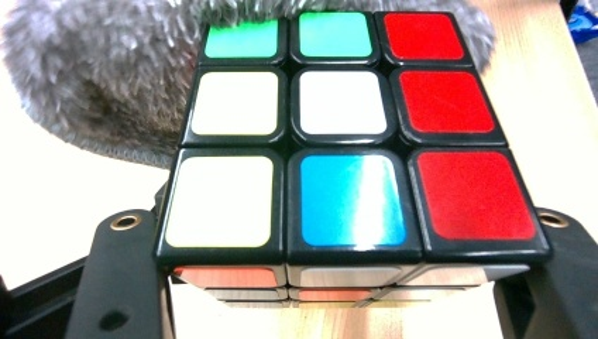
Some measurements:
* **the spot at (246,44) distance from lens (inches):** 3.1
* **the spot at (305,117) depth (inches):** 2.7
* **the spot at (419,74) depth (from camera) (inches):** 2.9
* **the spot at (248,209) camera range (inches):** 2.3
